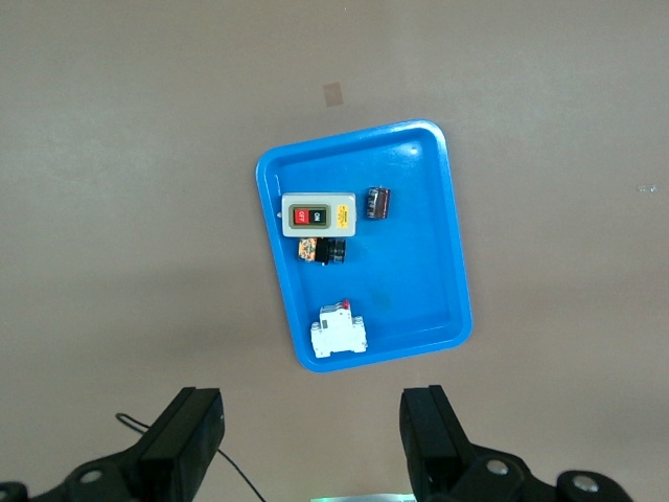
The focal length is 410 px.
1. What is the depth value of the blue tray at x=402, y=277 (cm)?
61.3 cm
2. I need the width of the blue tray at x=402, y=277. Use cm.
26.1 cm
